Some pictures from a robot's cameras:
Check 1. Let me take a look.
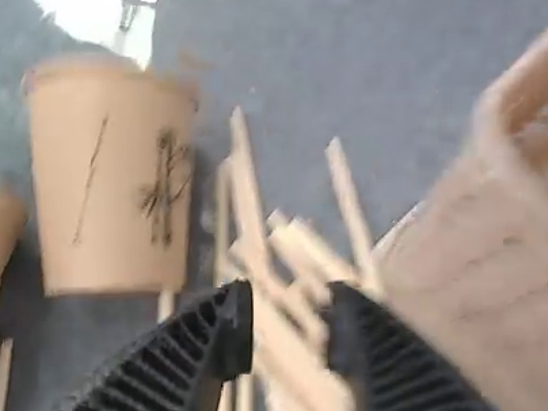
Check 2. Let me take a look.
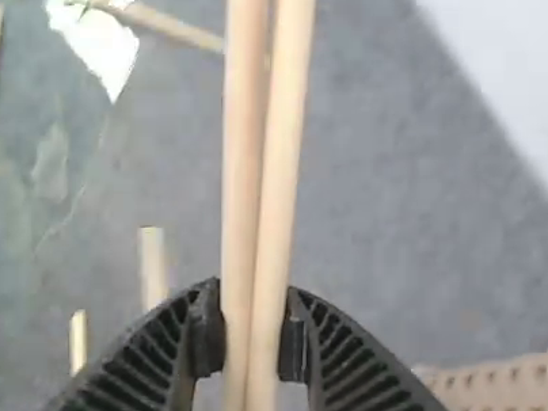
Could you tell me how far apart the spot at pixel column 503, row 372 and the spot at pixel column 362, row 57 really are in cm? 20.8cm.
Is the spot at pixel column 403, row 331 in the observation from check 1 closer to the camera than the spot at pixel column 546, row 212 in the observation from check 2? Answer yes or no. Yes.
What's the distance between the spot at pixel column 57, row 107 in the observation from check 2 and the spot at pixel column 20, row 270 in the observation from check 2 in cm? 8.5cm.
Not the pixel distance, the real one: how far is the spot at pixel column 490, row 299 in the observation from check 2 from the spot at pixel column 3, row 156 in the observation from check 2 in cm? 27.8cm.
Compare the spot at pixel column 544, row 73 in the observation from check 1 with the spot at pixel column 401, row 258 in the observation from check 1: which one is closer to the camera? The spot at pixel column 544, row 73 in the observation from check 1.
